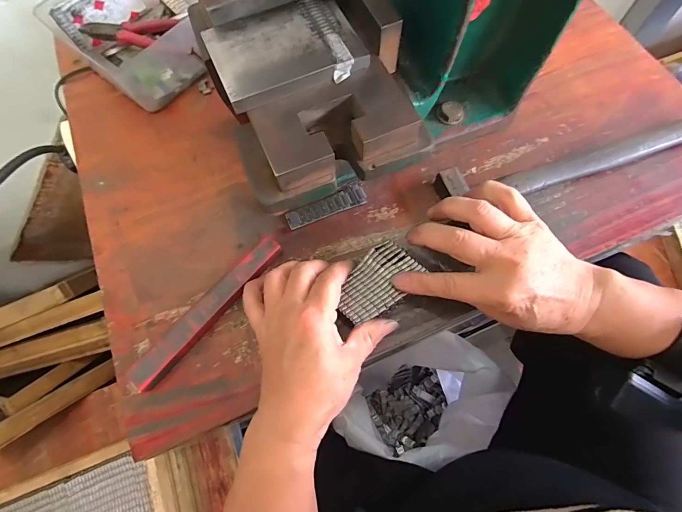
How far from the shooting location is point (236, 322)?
0.291 m

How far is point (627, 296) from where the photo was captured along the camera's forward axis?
0.796 ft

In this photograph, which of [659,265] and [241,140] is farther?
[659,265]

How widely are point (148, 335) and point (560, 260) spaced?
32.1 cm

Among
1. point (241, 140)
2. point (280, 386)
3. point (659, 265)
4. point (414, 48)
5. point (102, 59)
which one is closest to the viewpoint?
point (280, 386)

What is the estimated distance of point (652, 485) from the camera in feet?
1.225

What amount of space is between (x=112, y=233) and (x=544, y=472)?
536mm

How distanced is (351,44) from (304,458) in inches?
10.87

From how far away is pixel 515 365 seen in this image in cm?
61.2

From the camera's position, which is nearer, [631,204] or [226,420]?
[226,420]

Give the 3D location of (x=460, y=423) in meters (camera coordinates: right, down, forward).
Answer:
(0.222, 0.312, 0.658)

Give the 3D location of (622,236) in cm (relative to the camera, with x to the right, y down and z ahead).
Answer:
(24.7, -1.7, 31.0)

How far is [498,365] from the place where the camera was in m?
0.622

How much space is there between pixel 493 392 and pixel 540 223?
46.7 cm

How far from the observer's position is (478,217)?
0.243 metres

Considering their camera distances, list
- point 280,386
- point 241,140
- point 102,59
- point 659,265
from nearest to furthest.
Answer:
1. point 280,386
2. point 241,140
3. point 102,59
4. point 659,265

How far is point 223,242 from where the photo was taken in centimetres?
31.8

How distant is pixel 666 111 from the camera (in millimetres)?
353

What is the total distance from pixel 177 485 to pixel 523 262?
0.432m

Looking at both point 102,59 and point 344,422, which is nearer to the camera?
point 102,59

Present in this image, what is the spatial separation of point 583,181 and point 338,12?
0.261m

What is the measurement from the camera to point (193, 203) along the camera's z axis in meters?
0.334

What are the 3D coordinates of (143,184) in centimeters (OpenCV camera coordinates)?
(-19.2, -7.0, 34.4)
